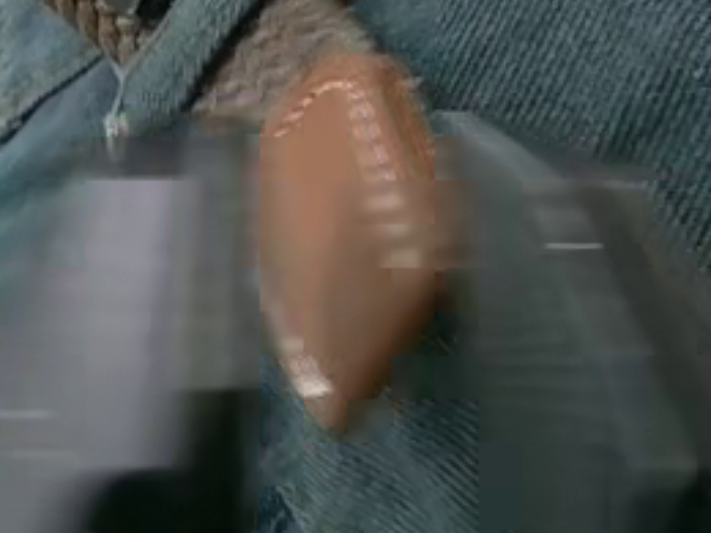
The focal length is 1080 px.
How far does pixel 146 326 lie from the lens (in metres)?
0.066

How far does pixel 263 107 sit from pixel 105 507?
0.089 metres

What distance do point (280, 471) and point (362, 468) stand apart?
0.012 meters

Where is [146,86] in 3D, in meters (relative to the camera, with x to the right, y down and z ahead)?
(-0.032, -0.028, 0.162)

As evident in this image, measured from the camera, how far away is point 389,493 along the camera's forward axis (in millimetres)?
119

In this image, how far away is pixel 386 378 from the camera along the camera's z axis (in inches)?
4.35

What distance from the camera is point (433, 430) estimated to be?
0.372 feet

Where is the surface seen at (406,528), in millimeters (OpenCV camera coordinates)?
(5, 27, 119)

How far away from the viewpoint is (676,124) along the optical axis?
11.4 cm

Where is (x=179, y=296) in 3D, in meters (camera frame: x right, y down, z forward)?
(-0.011, 0.002, 0.068)

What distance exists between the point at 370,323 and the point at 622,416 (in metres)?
0.043

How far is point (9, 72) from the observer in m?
0.255

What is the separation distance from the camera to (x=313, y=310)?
11.0cm

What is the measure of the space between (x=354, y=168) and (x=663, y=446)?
0.054 m

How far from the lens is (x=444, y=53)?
0.444ft

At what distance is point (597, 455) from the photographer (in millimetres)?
68

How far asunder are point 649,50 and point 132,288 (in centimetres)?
7.0
